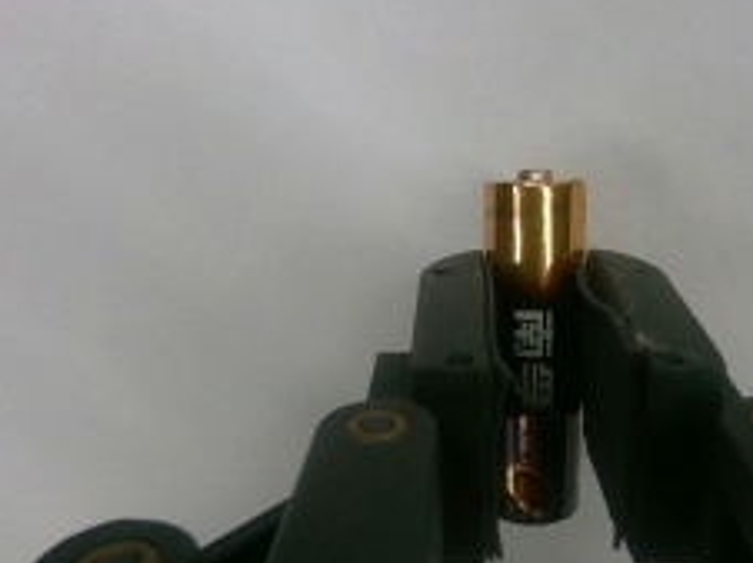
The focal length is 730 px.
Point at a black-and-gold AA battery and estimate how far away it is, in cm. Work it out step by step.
Position in the image: (534, 204)
Endpoints: (534, 171), (534, 521)
Apparent size = 521 − 171 = 350 px
Physical size ≈ 4.4 cm
Depth = focal length × physical size ÷ apparent size = 730 × 4.4 ÷ 350 = 9.2 cm
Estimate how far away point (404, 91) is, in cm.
12.1
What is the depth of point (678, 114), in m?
0.117
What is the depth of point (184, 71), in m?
0.125
